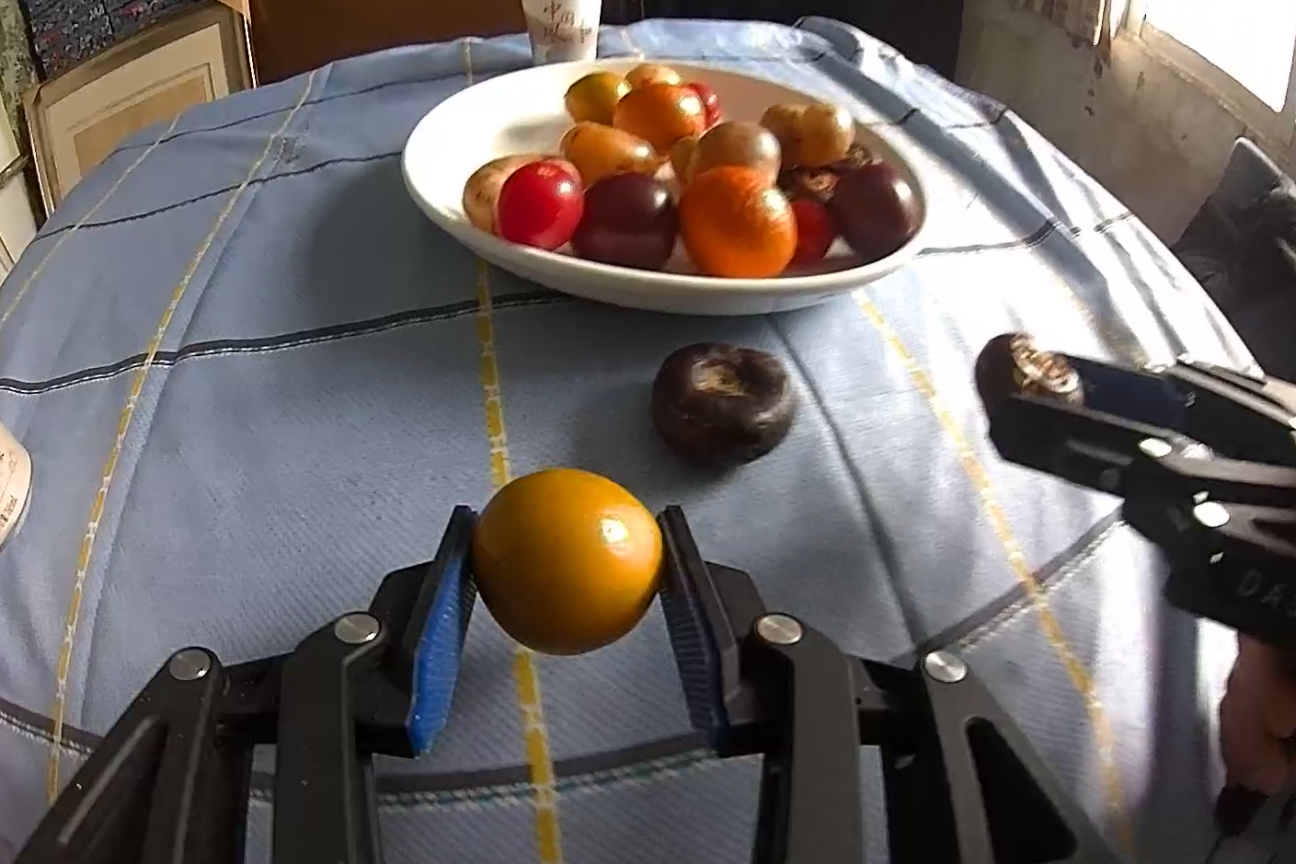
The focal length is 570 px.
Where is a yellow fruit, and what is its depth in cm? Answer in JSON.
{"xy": [566, 551], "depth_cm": 9.5}
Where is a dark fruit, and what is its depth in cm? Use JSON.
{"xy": [724, 402], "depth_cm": 15.2}
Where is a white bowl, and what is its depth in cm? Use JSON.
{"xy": [505, 115], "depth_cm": 29.8}
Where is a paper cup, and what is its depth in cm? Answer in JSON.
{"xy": [561, 4], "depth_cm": 37.1}
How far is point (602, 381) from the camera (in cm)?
18.8
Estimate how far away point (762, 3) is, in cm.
102.1
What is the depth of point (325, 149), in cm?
33.5
